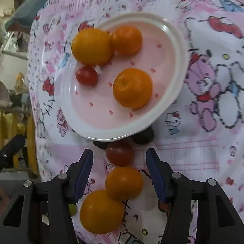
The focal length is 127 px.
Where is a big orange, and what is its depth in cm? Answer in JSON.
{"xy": [102, 212], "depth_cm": 11.4}
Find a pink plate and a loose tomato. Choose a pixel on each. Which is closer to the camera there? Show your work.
Pink plate: at (100, 114), depth ≈ 17.5 cm
Loose tomato: at (120, 153), depth ≈ 13.4 cm
Comparison: 13.4 < 17.5
Closer: loose tomato
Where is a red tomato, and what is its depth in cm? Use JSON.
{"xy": [86, 75], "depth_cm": 17.4}
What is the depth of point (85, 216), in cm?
11.3
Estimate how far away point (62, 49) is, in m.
0.250
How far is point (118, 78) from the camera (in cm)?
13.1
